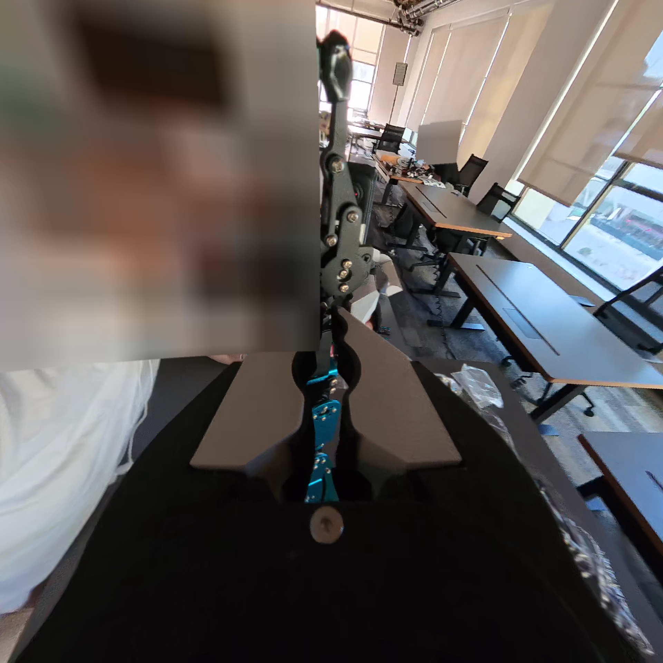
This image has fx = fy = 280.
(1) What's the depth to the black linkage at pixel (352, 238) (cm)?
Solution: 13.2 cm
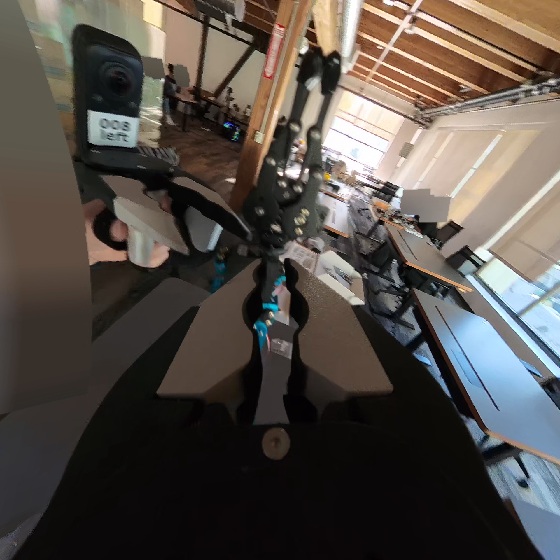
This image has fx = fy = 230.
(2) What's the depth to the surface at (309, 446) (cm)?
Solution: 5.0 cm
